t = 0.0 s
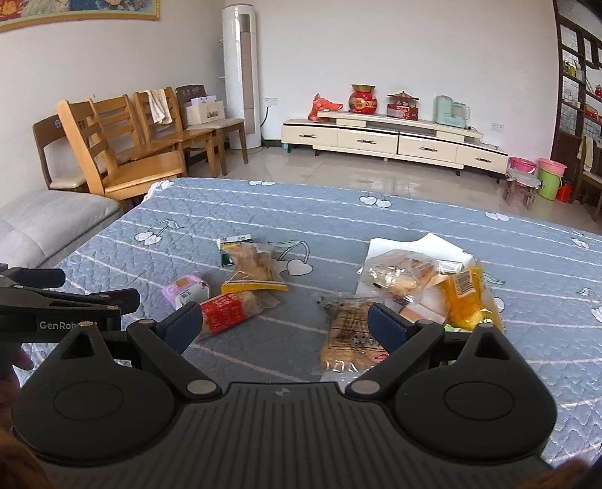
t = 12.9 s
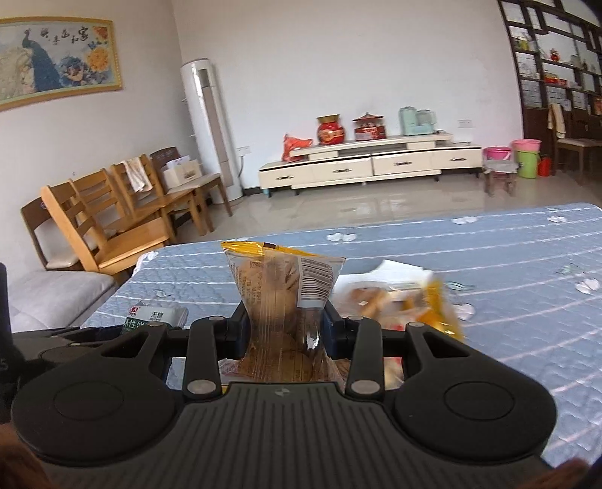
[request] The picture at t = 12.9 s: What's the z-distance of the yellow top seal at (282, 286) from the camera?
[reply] 0.12 m
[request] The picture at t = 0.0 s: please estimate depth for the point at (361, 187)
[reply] 1.97 m
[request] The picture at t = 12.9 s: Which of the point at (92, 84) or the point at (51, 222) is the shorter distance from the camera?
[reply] the point at (51, 222)
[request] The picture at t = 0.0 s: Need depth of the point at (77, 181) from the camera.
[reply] 1.02 m
